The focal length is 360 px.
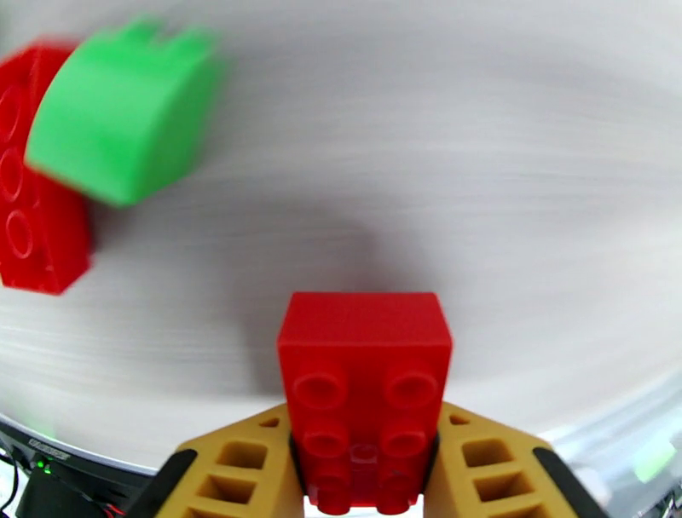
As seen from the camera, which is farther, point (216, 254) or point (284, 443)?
point (216, 254)

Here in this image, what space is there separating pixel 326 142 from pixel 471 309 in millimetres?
62

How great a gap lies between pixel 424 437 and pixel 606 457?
0.218m

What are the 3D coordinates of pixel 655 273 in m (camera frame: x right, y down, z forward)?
(0.129, 0.009, 0.108)

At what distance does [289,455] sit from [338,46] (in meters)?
0.090

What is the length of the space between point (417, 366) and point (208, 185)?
0.206 feet

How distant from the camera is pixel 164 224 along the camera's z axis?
0.274 feet

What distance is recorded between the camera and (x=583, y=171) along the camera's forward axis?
0.293 feet

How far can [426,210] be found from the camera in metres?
0.089

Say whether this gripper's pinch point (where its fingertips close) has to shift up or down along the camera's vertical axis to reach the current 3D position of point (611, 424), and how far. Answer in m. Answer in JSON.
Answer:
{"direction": "down", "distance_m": 0.053}

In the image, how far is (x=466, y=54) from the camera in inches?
2.99

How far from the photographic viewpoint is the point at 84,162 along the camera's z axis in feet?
0.155

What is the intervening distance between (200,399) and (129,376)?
28mm

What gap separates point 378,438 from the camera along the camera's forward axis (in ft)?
0.213

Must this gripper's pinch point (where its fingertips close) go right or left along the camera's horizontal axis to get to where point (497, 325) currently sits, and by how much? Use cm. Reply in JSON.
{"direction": "right", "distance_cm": 4.3}

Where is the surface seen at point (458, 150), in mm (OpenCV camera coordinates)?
(26, -25, 85)

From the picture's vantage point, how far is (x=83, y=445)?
0.113m

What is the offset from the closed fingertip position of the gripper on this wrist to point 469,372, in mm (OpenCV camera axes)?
(36, -8, 20)

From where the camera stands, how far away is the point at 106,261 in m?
0.085

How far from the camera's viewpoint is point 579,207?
9.3 centimetres

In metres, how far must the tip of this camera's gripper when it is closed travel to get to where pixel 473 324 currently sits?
0.045

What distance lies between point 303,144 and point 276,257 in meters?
0.029

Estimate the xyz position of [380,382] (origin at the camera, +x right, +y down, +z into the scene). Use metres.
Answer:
(0.005, 0.023, 0.060)

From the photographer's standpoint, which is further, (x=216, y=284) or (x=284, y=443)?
(x=216, y=284)
